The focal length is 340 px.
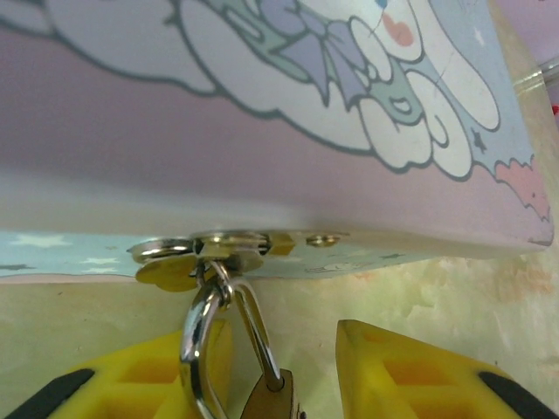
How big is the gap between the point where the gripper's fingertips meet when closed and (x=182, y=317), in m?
0.029

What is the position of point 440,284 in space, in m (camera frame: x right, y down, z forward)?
(0.089, 0.041, 0.189)

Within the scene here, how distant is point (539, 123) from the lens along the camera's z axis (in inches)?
18.42

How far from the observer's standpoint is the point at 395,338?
78 millimetres

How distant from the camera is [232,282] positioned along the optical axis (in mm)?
65

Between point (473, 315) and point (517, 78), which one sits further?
point (517, 78)

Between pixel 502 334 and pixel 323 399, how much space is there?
0.163m

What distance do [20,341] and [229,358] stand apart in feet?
0.154

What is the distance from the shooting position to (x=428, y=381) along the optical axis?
0.070m

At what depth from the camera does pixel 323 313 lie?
13.0 centimetres

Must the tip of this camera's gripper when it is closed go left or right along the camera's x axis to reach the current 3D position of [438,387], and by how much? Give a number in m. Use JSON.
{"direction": "right", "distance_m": 0.026}

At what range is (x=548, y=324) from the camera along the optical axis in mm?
275

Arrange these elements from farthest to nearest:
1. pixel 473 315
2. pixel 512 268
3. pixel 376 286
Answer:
pixel 512 268
pixel 473 315
pixel 376 286

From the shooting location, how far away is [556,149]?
19.39 inches

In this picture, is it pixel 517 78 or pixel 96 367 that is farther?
pixel 517 78

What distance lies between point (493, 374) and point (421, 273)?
122 millimetres

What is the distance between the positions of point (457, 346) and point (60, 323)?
185 millimetres

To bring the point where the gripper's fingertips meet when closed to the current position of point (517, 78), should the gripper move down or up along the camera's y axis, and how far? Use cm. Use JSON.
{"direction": "up", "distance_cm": 20.7}

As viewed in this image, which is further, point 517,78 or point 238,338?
point 517,78

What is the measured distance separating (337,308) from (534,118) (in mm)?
481

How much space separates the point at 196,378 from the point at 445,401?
0.043 m

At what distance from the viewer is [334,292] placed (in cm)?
13.7

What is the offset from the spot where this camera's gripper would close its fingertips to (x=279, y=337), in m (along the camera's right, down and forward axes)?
(-0.001, 0.013, 0.020)

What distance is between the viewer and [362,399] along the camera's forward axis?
6.9 centimetres

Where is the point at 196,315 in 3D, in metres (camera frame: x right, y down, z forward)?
(-0.015, 0.019, 0.060)

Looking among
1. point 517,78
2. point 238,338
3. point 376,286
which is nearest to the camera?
point 238,338

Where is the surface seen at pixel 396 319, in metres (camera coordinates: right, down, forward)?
(0.054, 0.051, 0.157)
